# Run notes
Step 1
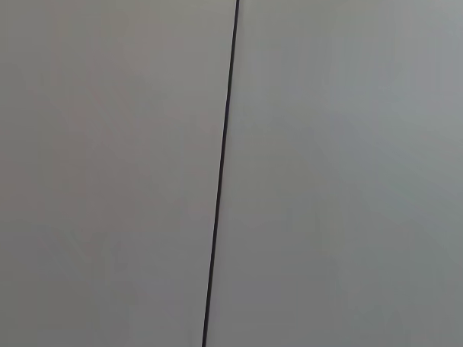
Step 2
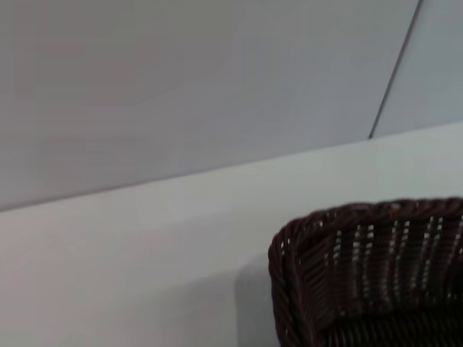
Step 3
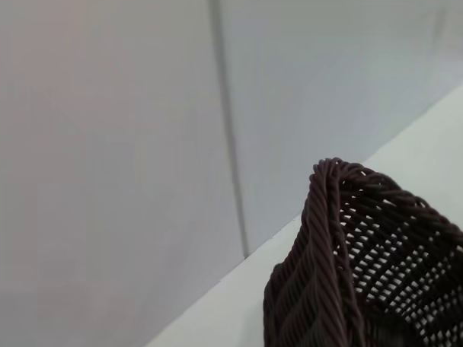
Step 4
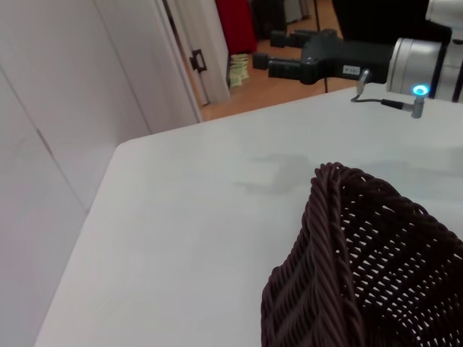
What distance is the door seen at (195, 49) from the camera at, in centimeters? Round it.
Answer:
261
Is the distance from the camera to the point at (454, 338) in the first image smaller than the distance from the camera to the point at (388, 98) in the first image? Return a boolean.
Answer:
True
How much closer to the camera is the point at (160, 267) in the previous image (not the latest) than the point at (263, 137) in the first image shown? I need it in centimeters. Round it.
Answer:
9
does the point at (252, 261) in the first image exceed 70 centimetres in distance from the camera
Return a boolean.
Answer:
False
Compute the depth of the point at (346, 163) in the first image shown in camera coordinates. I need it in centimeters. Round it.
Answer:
54
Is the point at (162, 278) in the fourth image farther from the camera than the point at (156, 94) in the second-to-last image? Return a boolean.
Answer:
True
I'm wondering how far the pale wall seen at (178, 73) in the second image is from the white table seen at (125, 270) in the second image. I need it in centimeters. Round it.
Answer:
19
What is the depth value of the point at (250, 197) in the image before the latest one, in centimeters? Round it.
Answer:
51
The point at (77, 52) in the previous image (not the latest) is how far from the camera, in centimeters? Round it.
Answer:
30
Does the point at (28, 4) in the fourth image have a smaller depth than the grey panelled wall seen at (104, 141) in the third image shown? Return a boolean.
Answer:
False
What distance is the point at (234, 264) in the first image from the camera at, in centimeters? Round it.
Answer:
49
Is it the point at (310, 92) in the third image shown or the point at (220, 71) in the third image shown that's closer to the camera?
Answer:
point at (220, 71) in the third image shown
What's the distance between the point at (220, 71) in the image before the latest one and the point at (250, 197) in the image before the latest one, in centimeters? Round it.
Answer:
16
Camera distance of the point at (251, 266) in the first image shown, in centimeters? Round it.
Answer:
49
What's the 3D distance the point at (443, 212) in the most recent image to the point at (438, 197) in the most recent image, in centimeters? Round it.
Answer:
3
